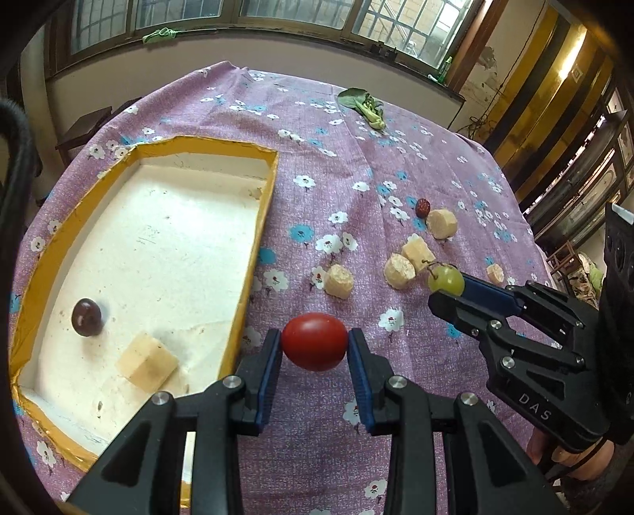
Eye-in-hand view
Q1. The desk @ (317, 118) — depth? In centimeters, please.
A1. Roughly 38 cm

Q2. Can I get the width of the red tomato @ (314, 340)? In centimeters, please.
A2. Roughly 3 cm

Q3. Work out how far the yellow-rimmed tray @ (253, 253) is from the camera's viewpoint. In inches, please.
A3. Roughly 6 in

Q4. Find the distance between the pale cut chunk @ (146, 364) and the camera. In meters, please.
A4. Roughly 0.11 m

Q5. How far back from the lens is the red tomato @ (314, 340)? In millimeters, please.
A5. Roughly 107 mm

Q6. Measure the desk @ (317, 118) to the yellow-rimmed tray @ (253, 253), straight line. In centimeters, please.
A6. Roughly 36 cm

